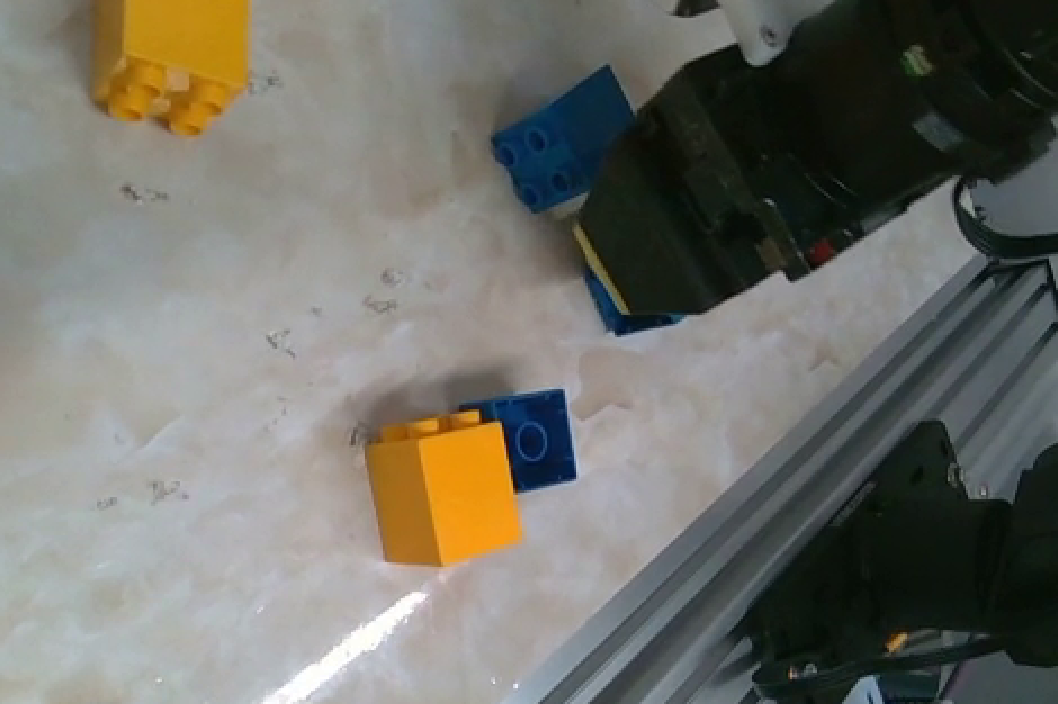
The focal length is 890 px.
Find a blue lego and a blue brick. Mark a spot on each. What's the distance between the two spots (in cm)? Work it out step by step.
Blue lego: pixel (536, 419), depth ≈ 29.7 cm
Blue brick: pixel (552, 151), depth ≈ 30.6 cm
Offset in the image plane ≈ 9.4 cm
Depth offset = 30.6 - 29.7 = 0.9 cm
Total distance = √(offset in the image plane² + depth offset²) = √(9.4² + 0.9²) = 9.4 cm
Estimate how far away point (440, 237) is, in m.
0.303
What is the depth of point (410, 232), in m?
0.296
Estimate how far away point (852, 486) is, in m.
0.448
